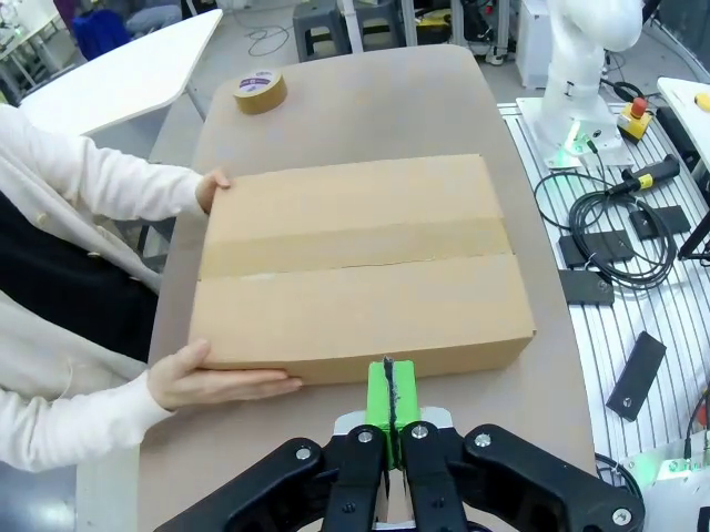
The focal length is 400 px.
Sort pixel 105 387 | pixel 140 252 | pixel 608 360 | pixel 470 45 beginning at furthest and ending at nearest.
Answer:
pixel 470 45, pixel 140 252, pixel 608 360, pixel 105 387

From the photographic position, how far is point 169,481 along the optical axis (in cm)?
44.6

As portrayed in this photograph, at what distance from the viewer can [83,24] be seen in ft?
6.932

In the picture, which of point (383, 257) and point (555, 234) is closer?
point (383, 257)

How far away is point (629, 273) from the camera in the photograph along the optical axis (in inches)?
23.46

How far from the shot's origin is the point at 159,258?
1.683m

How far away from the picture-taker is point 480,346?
382 millimetres

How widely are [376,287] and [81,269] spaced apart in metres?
0.421

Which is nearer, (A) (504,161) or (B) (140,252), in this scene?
(A) (504,161)

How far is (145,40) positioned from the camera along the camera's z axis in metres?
1.185

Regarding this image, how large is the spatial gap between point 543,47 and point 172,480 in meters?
2.273

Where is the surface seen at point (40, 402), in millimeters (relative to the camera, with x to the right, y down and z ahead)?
(-393, 167, 376)

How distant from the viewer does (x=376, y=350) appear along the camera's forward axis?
1.280 feet

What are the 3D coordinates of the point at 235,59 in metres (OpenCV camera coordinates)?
(-0.878, -1.591, 2.652)

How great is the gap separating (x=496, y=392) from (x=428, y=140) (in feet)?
1.406

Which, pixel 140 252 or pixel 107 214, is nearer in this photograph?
pixel 107 214

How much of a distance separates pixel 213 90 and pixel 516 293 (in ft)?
8.849

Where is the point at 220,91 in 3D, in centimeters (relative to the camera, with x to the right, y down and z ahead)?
(-31.1, -42.1, 84.6)

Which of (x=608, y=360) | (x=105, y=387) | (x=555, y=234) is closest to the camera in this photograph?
(x=105, y=387)

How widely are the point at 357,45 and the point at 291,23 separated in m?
1.162

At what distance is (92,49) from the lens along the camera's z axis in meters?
2.313

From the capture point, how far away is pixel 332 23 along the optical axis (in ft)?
6.850

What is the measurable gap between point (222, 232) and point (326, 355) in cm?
21.4
